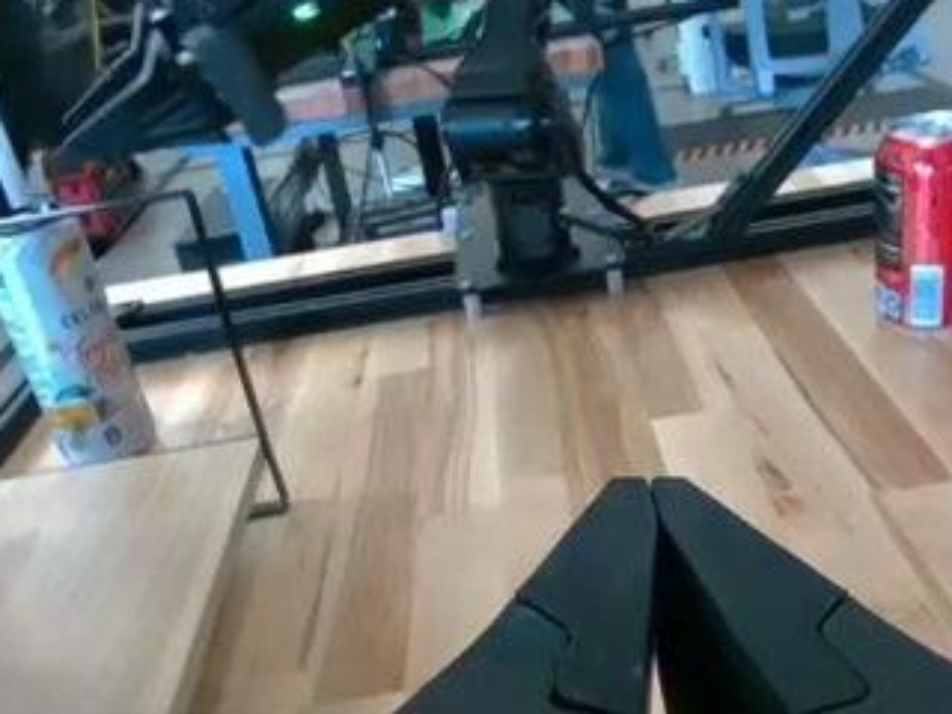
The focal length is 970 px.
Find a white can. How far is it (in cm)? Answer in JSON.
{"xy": [34, 260], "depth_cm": 53.9}
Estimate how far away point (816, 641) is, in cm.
6.7
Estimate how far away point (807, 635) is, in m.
0.068
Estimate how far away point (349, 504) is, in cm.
52.2
